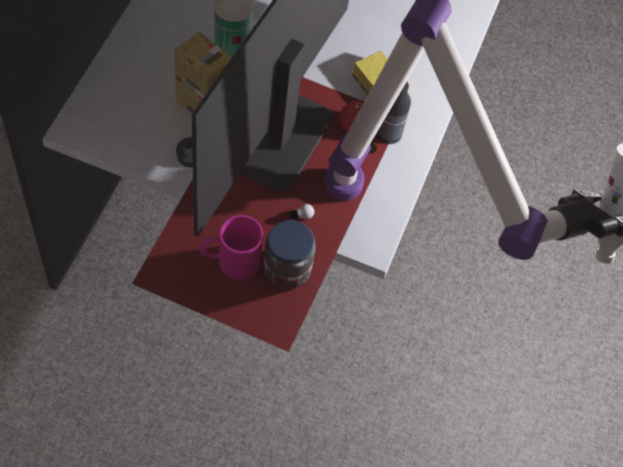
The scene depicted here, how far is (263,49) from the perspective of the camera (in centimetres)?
182.9

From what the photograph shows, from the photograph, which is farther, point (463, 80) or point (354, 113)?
point (354, 113)

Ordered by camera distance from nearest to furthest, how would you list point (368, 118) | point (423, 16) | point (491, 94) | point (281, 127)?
point (423, 16)
point (368, 118)
point (281, 127)
point (491, 94)

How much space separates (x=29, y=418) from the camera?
8.544 ft

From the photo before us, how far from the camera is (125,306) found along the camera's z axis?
2762mm

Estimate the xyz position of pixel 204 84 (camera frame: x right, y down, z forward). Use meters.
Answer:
(-0.199, -0.279, 2.070)

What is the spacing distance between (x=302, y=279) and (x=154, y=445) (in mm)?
795

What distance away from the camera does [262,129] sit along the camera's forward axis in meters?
2.070

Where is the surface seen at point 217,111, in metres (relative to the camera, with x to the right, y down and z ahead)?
(-0.148, -0.192, 1.749)

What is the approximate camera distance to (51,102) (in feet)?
7.467

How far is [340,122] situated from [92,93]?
0.495 meters

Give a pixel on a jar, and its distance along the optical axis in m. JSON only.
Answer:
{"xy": [289, 254], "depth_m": 1.946}

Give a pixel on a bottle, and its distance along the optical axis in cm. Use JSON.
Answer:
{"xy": [395, 119], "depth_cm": 213.3}

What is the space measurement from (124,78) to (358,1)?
1.752 feet

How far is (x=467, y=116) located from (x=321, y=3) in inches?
20.15

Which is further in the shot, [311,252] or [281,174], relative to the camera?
[281,174]

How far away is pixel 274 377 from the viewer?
270.5 centimetres

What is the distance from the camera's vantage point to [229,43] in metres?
2.195

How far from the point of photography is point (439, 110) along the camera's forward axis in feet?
7.420
